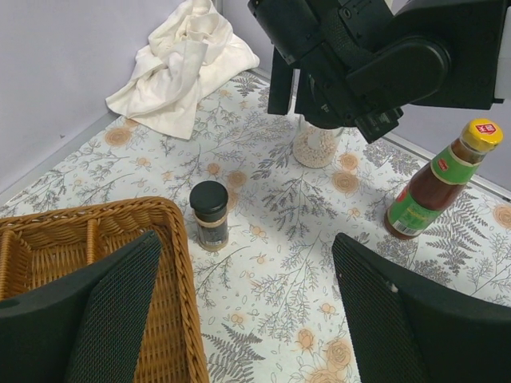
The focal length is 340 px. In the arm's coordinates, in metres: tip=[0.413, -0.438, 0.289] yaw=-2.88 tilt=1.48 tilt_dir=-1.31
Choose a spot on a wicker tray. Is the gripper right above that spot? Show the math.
Wicker tray: pixel (7, 254)
Spot straight below the gripper: (233, 356)
Gap right in the picture ≈ -0.244 m
Gap up in the picture ≈ 0.084 m
Picture right, in the arm's axes = (cos(yaw), sin(yaw)) = (cos(-2.88), sin(-2.88)) = (-0.966, -0.259)
Picture up, in the arm's axes = (-sin(yaw), cos(yaw)) = (0.259, -0.966)
Move = gap right × picture right + gap up × picture up = -0.244 × (-0.966, -0.259) + 0.084 × (0.259, -0.966) = (0.257, -0.018) m
Goal = tip + move = (0.413, -0.438) + (0.257, -0.018) = (0.670, -0.456) m
Distance to move = √(0.257² + (-0.018)²) = 0.258 m
Lined up (within 0.02 m)? 0.258 ≥ 0.02, so no
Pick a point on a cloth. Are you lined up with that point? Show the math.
Cloth: pixel (195, 55)
Spot straight below the gripper: (233, 356)
Gap right in the picture ≈ -0.073 m
Gap up in the picture ≈ 0.386 m
Picture right, in the arm's axes = (cos(yaw), sin(yaw)) = (cos(-2.88), sin(-2.88)) = (-0.966, -0.259)
Picture up, in the arm's axes = (-sin(yaw), cos(yaw)) = (0.259, -0.966)
Move = gap right × picture right + gap up × picture up = -0.073 × (-0.966, -0.259) + 0.386 × (0.259, -0.966) = (0.170, -0.354) m
Goal = tip + move = (0.413, -0.438) + (0.170, -0.354) = (0.583, -0.792) m
Distance to move = √(0.170² + (-0.354)²) = 0.393 m
Lined up (within 0.02 m)? 0.393 ≥ 0.02, so no
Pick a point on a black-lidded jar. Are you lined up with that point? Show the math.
Black-lidded jar: pixel (209, 197)
Spot straight below the gripper: (233, 356)
Gap right in the picture ≈ -0.032 m
Gap up in the picture ≈ 0.136 m
Picture right, in the arm's axes = (cos(yaw), sin(yaw)) = (cos(-2.88), sin(-2.88)) = (-0.966, -0.259)
Picture up, in the arm's axes = (-sin(yaw), cos(yaw)) = (0.259, -0.966)
Move = gap right × picture right + gap up × picture up = -0.032 × (-0.966, -0.259) + 0.136 × (0.259, -0.966) = (0.066, -0.123) m
Goal = tip + move = (0.413, -0.438) + (0.066, -0.123) = (0.479, -0.561) m
Distance to move = √(0.066² + (-0.123)²) = 0.140 m
Lined up (within 0.02 m)? 0.140 ≥ 0.02, so no
